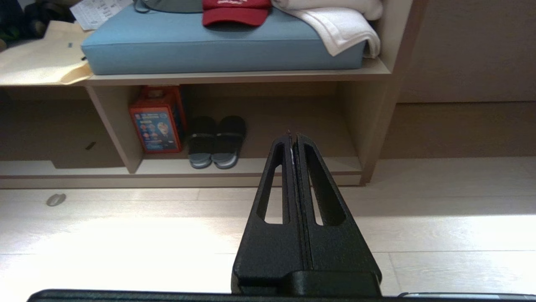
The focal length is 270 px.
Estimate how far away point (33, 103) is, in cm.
128.2
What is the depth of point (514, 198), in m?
0.91
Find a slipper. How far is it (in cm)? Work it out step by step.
Location: (231, 127)
Edge pixels: (215, 139), (241, 145)
Span in the image = √((241 - 215)² + (145 - 139)²) = 27 px
True span ≈ 9.9 cm
Depth = focal length · true span / span in the image = 270 · 9.9 / 27 = 99.0 cm
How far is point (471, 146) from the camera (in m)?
1.10
